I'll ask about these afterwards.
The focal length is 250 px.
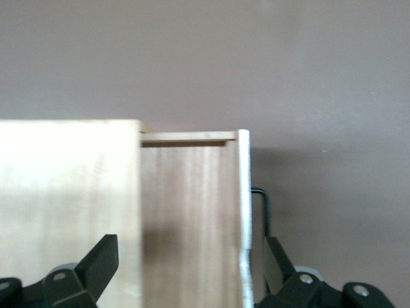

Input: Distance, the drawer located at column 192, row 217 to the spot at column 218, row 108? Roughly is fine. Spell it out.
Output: twenty-three centimetres
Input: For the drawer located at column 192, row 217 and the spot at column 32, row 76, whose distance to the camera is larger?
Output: the spot at column 32, row 76
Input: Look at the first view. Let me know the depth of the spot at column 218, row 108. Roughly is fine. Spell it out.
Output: forty-eight centimetres
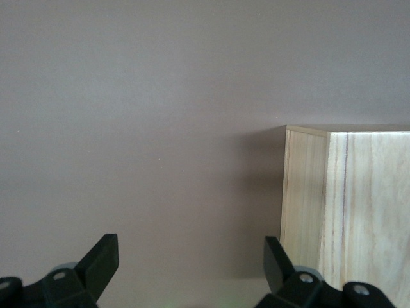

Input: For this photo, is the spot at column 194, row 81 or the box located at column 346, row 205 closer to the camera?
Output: the box located at column 346, row 205
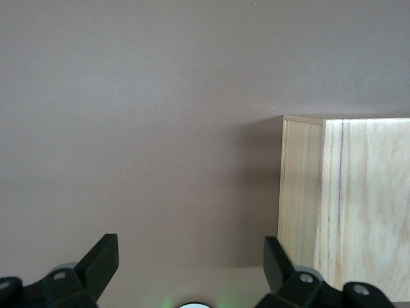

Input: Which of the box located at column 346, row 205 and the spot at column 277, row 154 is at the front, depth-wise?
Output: the box located at column 346, row 205
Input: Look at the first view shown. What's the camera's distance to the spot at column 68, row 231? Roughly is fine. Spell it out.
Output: twenty-six centimetres
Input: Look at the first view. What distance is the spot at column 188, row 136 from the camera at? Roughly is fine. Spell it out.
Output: thirty-two centimetres
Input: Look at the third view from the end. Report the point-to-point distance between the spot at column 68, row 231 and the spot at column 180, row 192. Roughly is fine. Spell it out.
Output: fourteen centimetres
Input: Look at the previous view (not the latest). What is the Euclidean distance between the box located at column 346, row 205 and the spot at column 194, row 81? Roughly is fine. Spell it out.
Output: forty centimetres
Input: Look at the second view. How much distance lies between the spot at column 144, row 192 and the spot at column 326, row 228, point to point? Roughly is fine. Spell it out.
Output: forty-one centimetres
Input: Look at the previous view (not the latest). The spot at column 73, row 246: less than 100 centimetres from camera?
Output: yep
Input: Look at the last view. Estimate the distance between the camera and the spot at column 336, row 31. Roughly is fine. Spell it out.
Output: fifty-seven centimetres
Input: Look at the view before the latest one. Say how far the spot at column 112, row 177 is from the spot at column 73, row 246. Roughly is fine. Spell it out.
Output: twenty-two centimetres
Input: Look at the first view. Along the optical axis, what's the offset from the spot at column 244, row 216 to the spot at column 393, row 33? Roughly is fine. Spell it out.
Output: twenty centimetres
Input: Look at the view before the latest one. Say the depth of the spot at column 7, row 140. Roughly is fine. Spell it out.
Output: sixty centimetres
